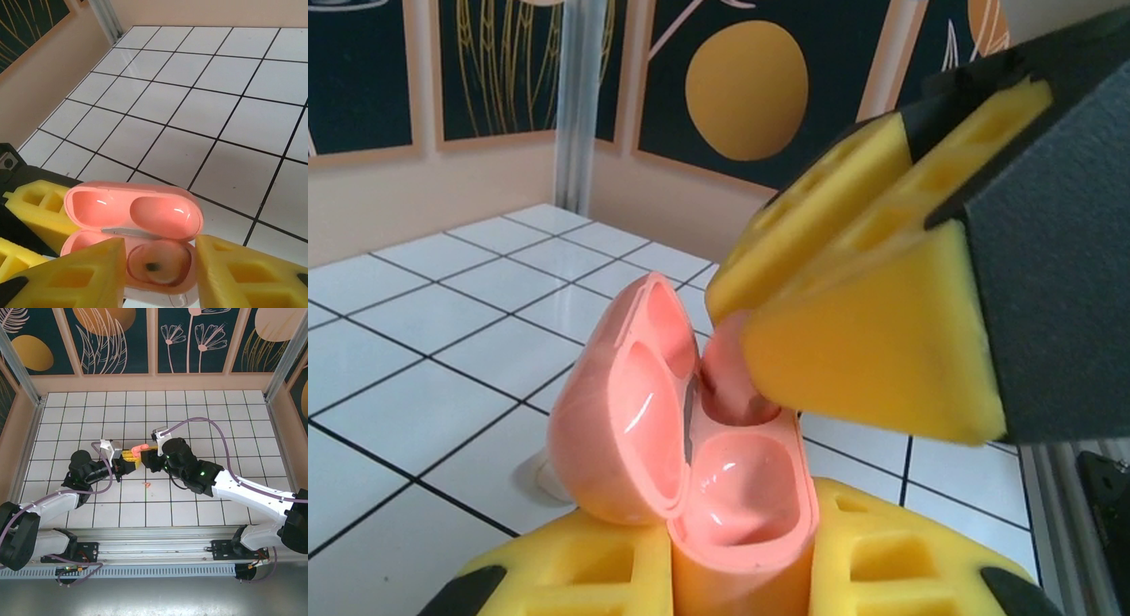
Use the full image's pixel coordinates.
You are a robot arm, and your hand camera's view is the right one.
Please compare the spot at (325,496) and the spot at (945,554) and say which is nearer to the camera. The spot at (945,554)
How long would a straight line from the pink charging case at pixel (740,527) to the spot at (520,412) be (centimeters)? Around 38.0 centimetres
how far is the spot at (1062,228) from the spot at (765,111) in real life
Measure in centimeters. Around 71.0 centimetres
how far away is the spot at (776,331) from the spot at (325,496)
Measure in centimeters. Around 35.9 centimetres
